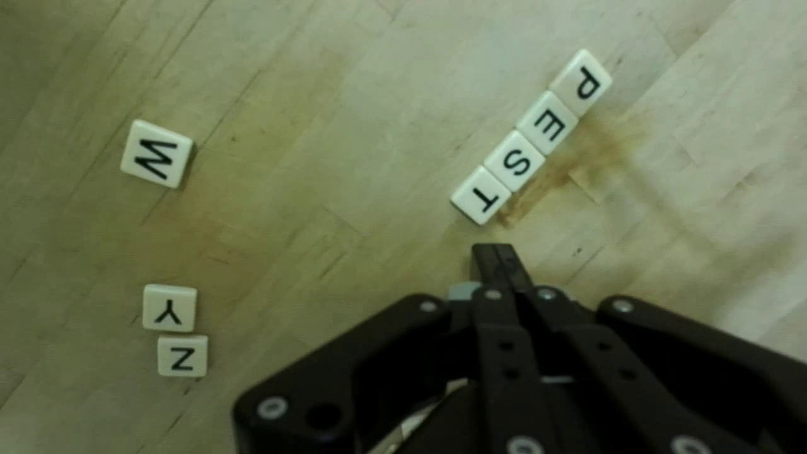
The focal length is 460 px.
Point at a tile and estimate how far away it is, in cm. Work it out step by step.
Pixel: (158, 147)
Edges: (146, 180), (165, 129)
Size in the image = √((165 - 146)² + (180 - 129)²) = 54 px
Real size ≈ 1.9 cm
Distance = focal length · real size / size in the image = 460 · 1.9 / 54 = 16.2 cm
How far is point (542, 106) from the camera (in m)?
0.178
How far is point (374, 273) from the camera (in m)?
0.196
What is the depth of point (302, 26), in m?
0.154
